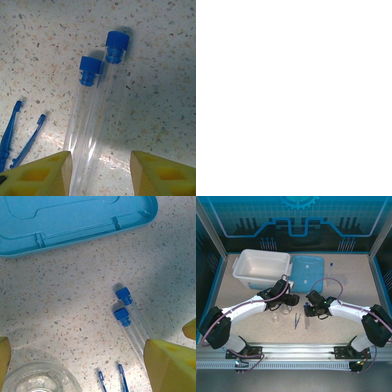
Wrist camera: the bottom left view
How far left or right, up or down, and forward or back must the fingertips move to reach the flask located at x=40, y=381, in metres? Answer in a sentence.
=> To land the fingertips on the flask located at x=40, y=381, translate the gripper 0.038 metres to the left, 0.103 metres down and 0.049 metres forward.
